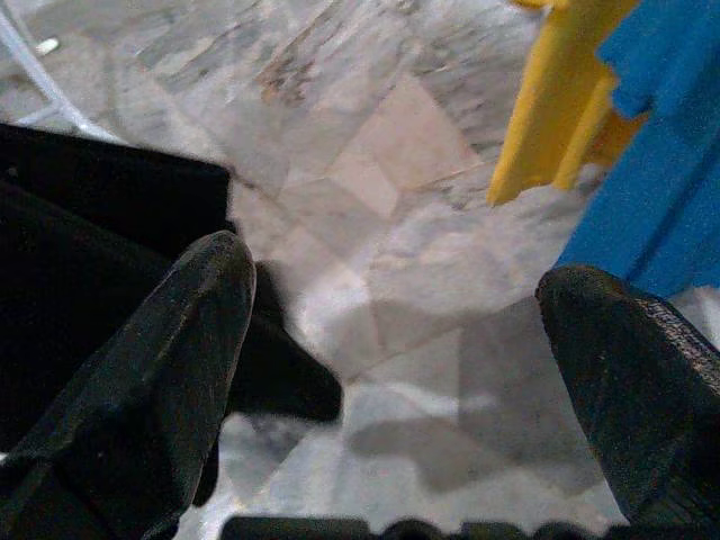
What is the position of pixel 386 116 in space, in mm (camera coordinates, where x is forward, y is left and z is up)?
(1004, -59, 328)

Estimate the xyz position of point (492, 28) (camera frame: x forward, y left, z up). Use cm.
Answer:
(116.2, -33.6, 60.4)

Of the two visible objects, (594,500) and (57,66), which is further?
(57,66)

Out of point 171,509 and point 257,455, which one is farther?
point 257,455

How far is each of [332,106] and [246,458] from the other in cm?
72.8

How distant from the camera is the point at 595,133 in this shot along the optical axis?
0.663 meters

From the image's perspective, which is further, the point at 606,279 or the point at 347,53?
the point at 347,53

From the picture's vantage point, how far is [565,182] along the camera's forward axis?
2.515 ft

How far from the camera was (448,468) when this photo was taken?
678mm

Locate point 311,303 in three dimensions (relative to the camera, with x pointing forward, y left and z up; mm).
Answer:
(795, 83, -63)

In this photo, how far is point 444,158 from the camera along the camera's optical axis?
3.122 feet

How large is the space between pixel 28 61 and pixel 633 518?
0.991m

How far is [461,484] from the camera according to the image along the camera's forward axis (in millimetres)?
668

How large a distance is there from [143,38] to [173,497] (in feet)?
4.261

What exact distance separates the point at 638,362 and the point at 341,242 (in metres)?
0.789

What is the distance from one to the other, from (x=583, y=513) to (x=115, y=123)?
1.113m

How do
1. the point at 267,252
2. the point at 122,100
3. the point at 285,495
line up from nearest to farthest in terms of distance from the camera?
the point at 285,495 → the point at 267,252 → the point at 122,100

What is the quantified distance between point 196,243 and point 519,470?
712 millimetres

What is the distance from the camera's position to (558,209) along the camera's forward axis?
0.896 m

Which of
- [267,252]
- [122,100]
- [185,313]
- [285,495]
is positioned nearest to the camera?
[185,313]

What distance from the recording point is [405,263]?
0.834 metres

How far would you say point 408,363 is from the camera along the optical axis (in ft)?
2.458

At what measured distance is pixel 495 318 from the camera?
78.9 cm
